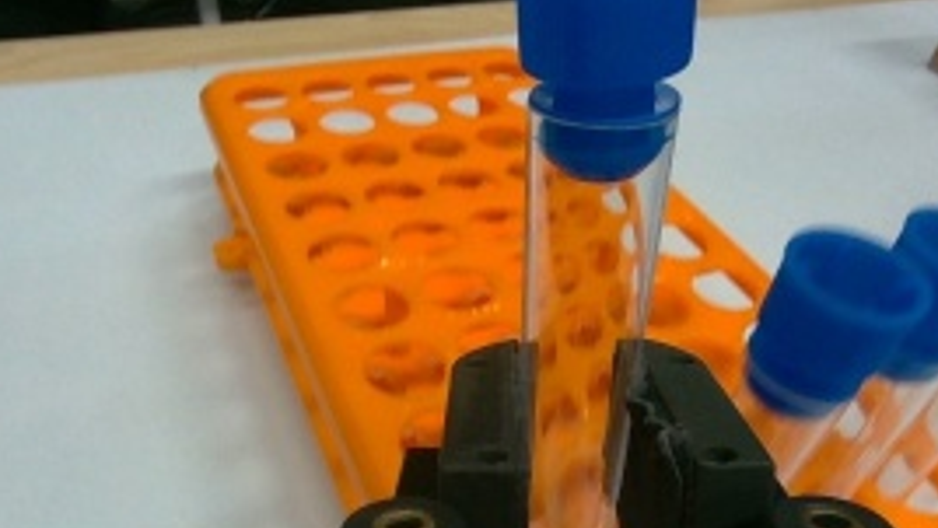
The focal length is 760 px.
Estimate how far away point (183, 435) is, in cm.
21.2
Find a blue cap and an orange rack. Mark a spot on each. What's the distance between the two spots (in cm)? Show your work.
Blue cap: pixel (848, 298), depth ≈ 8.7 cm
Orange rack: pixel (369, 145), depth ≈ 23.8 cm
Difference in the image plane ≈ 10.4 cm
Depth difference = 23.8 − 8.7 = 15.1 cm
Distance = √(difference in the image plane² + depth difference²) = √(10.4² + 15.1²) = 18.3 cm
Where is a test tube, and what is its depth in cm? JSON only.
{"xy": [607, 40], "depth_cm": 5.9}
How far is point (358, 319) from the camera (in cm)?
18.3
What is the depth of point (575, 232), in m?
0.069
